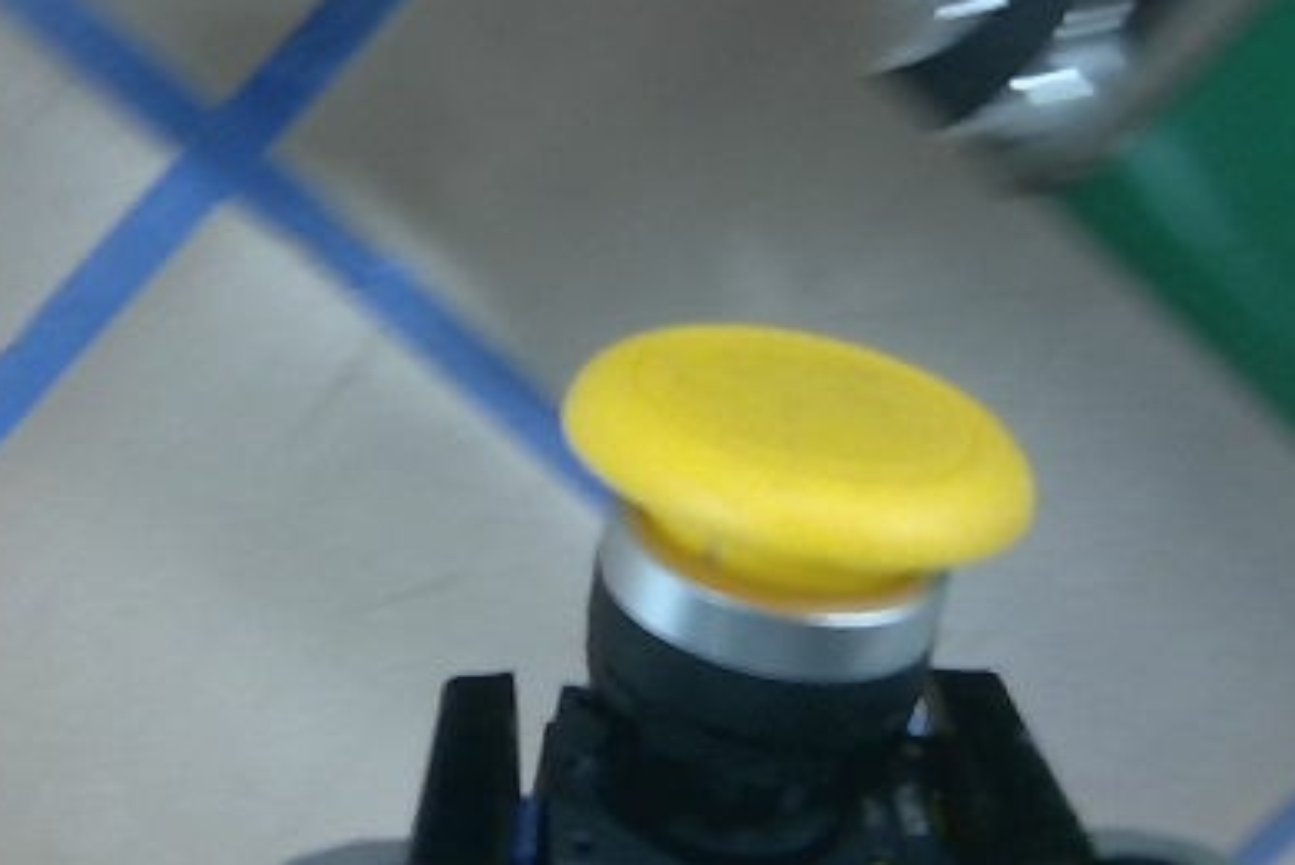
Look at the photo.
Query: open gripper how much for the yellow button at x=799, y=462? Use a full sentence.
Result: In reality, the yellow button at x=799, y=462 is 3.9 centimetres wide.
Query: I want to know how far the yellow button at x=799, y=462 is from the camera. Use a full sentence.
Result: The camera is separated from the yellow button at x=799, y=462 by 12.3 centimetres.
